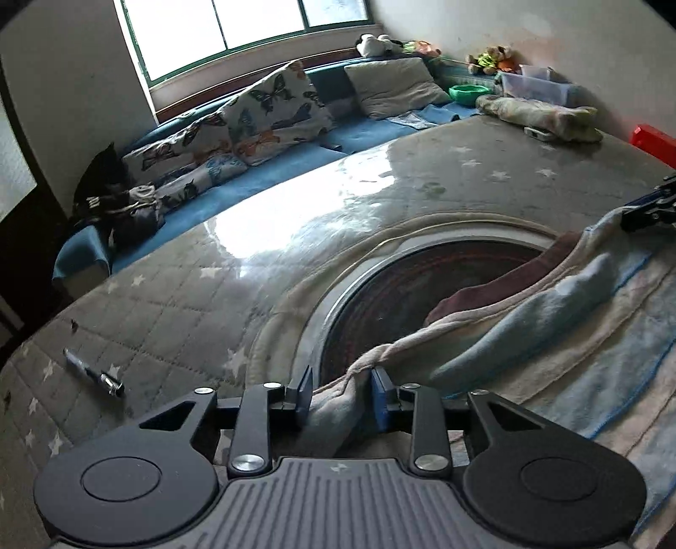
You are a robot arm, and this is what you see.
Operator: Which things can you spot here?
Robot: Gripper, striped cloth, pen, quilted cover, sofa, cushions, soft toys, green bowl, window
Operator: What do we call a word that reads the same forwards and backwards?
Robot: A word that reads the same in both directions is called a palindrome.
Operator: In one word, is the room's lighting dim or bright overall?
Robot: Dim
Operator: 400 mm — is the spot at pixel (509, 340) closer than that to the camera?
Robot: Yes.
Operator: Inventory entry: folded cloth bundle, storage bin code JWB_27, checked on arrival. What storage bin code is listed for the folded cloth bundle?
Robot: The storage bin code listed is JWB_27.
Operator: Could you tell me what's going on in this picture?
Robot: A black gripper is holding the edge of a striped cloth over a grey, star-patterned quilted cover, with a blue sofa and a window behind.
